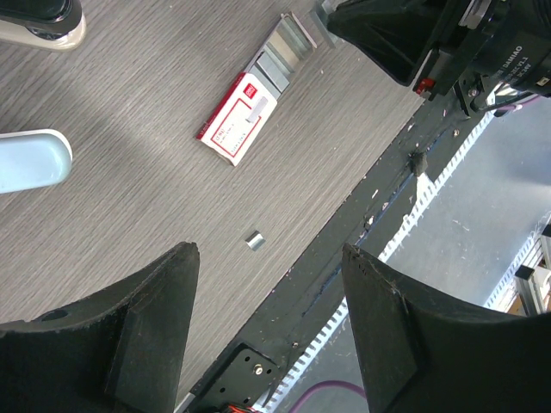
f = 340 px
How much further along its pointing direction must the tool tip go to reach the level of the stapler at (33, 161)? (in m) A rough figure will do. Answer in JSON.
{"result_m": 0.06}
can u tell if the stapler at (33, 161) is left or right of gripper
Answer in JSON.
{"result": "left"}
